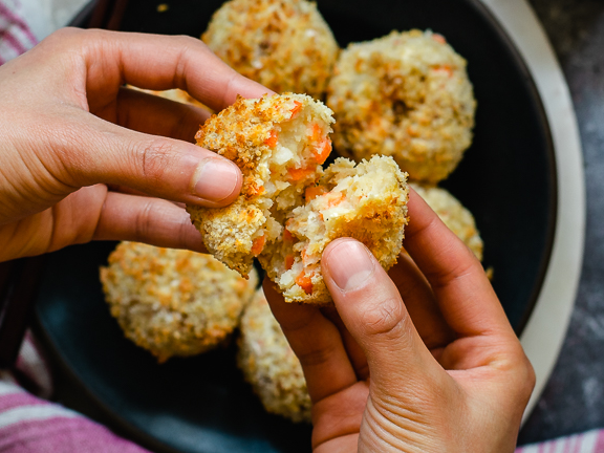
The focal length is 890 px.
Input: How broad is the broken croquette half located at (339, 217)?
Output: 3 cm
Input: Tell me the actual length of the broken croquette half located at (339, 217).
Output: 5 cm
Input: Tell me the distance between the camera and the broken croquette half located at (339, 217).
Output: 26 cm
